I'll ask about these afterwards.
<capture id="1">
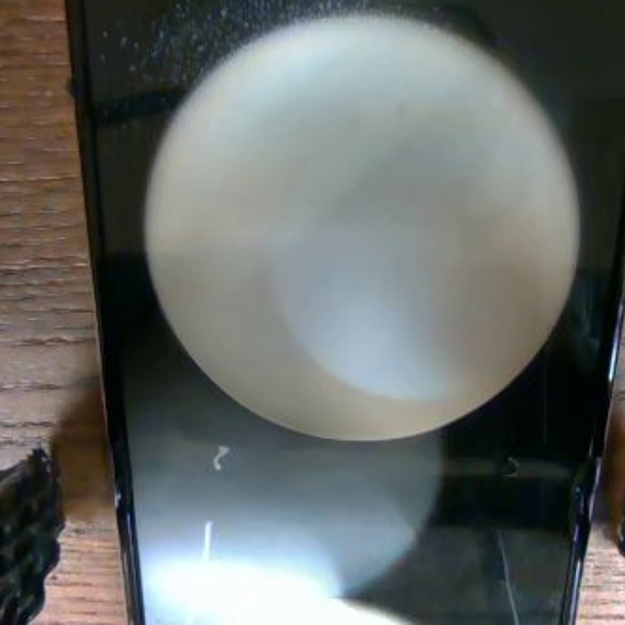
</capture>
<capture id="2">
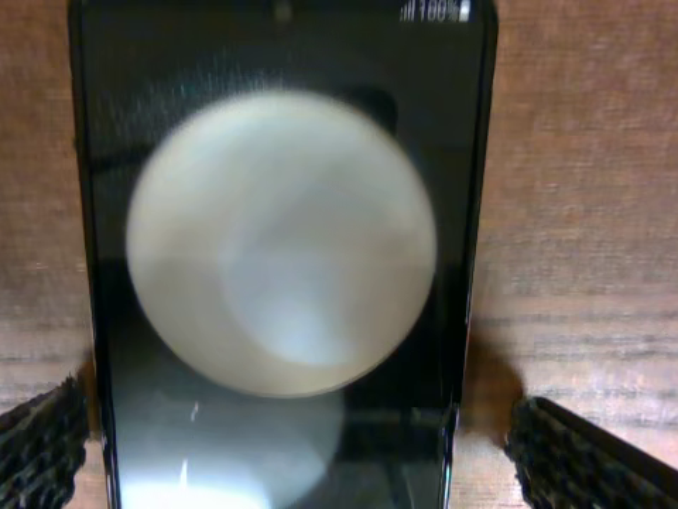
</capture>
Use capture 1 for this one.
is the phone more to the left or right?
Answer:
right
